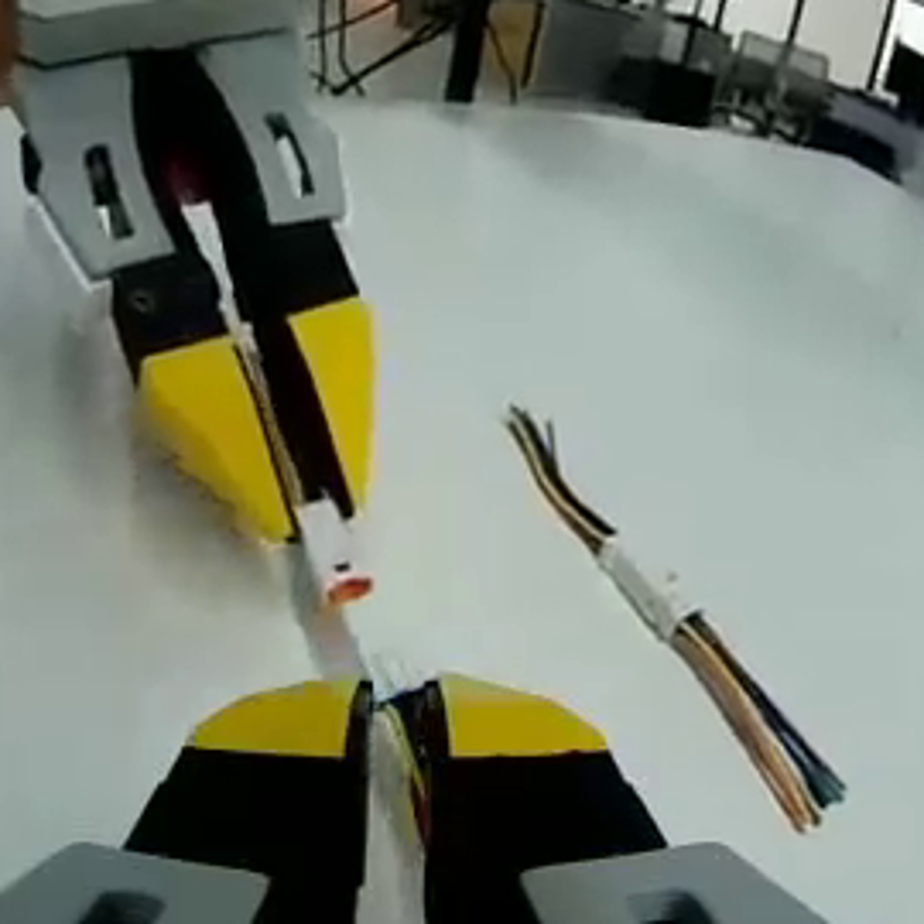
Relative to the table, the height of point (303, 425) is 41 mm.
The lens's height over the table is 147 mm.
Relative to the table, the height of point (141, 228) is 80 mm.
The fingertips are 33 mm off the table.
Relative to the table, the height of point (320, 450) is 39 mm.
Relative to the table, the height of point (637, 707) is 0 mm.
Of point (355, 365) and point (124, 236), point (355, 365) is lower.
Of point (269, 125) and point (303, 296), point (303, 296) is lower.
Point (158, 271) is 72 mm above the table.
